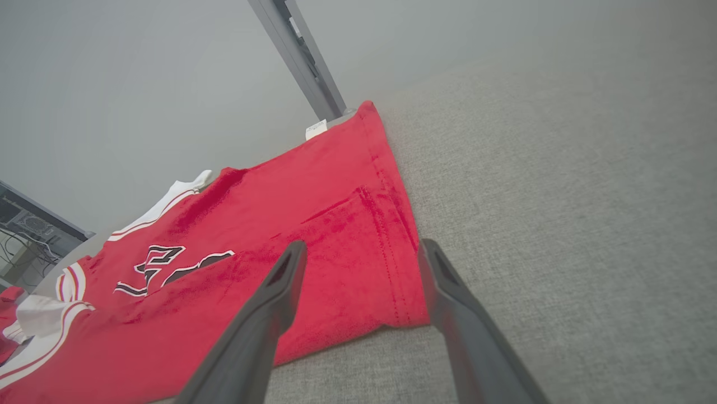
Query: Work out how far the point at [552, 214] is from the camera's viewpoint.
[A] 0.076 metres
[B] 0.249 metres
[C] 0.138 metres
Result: C
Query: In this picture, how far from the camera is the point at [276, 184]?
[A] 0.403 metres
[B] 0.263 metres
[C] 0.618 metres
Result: B
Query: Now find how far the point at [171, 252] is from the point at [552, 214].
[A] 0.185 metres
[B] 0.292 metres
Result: B
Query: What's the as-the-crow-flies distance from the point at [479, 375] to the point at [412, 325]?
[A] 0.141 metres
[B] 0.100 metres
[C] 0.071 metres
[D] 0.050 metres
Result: C
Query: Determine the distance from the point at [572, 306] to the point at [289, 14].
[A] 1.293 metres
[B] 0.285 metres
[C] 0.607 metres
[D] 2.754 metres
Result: C
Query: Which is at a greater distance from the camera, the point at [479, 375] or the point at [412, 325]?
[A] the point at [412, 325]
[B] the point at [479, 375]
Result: A
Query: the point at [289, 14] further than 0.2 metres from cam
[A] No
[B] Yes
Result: B
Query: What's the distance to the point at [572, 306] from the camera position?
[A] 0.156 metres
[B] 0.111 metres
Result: B
